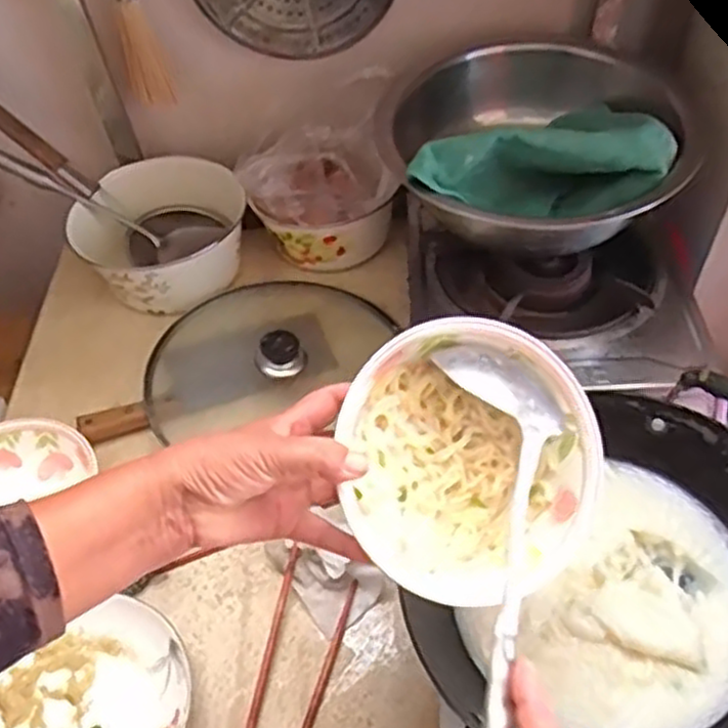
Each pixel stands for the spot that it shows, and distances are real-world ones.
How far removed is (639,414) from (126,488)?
439 mm

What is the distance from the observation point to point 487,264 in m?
0.86

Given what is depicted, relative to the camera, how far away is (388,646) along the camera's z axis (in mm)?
693

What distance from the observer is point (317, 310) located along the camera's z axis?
95.3 cm

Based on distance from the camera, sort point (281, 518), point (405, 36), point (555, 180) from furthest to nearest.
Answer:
1. point (405, 36)
2. point (555, 180)
3. point (281, 518)

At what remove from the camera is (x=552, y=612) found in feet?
2.03

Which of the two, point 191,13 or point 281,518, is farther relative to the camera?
point 191,13

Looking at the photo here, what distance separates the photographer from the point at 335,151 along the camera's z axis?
96.9 centimetres

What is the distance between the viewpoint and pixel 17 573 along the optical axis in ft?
1.29

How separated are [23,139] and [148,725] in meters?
0.69

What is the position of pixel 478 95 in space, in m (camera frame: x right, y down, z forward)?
(0.129, -0.302, 0.882)

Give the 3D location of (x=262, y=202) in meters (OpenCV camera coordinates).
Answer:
(-0.122, -0.195, 0.945)

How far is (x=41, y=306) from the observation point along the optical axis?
98.8cm

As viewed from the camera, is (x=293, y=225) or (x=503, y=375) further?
(x=293, y=225)

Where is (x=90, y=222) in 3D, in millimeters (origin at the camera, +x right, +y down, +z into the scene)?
(-342, -176, 977)

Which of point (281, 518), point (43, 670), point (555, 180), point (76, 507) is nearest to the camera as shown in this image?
point (76, 507)

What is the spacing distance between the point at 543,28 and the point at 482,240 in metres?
0.29

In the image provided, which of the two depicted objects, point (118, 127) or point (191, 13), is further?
point (118, 127)

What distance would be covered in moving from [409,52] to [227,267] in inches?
13.22

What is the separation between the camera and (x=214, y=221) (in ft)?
3.31

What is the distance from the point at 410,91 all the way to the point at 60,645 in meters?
0.66

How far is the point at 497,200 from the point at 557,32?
0.25 meters

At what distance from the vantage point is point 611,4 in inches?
34.45
